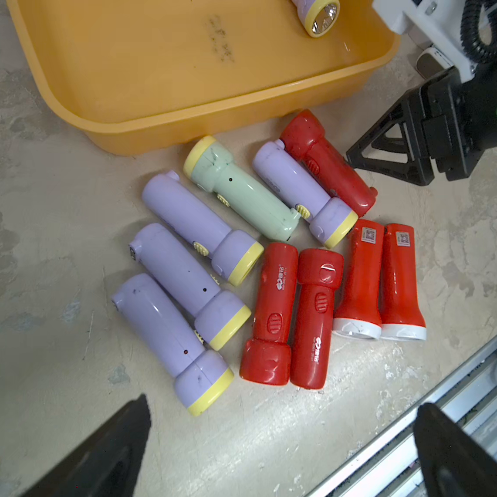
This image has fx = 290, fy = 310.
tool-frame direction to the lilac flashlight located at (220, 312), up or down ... down
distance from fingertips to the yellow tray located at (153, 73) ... 35 centimeters
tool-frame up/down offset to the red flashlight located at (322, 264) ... down: 5 centimeters
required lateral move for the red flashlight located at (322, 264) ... right
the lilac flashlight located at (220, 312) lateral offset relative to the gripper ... left: 5 centimeters
